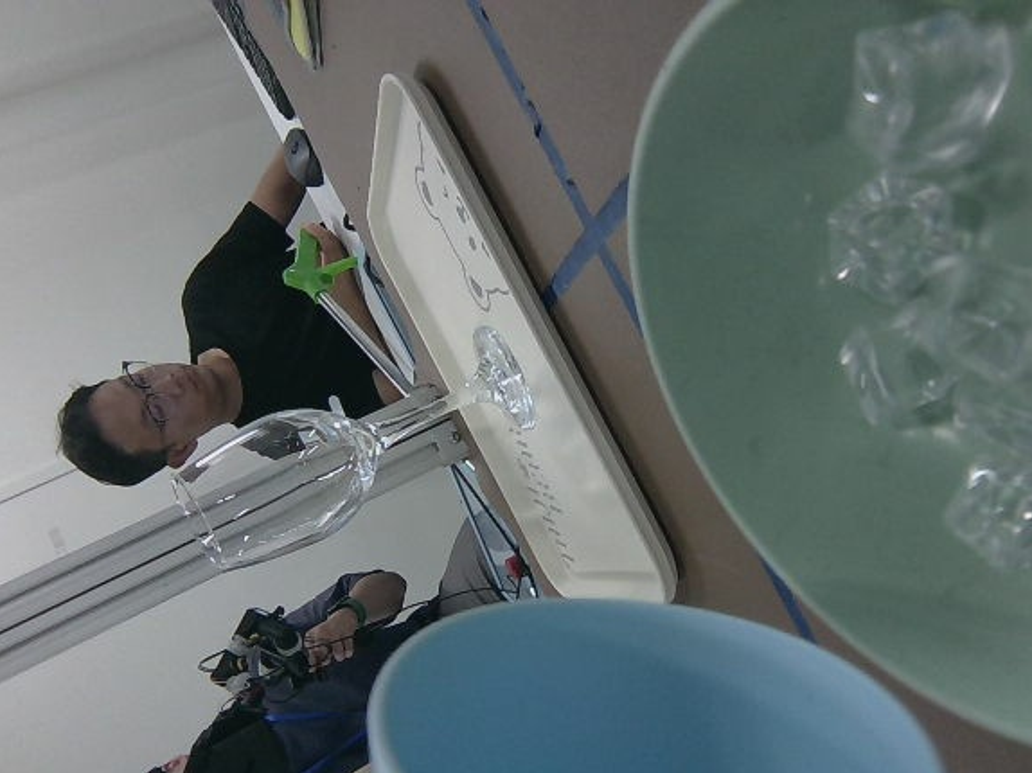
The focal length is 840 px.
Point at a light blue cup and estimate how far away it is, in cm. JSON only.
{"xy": [768, 714], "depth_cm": 16.9}
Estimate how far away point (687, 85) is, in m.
0.149
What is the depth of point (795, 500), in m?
0.198
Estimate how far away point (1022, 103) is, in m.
0.154
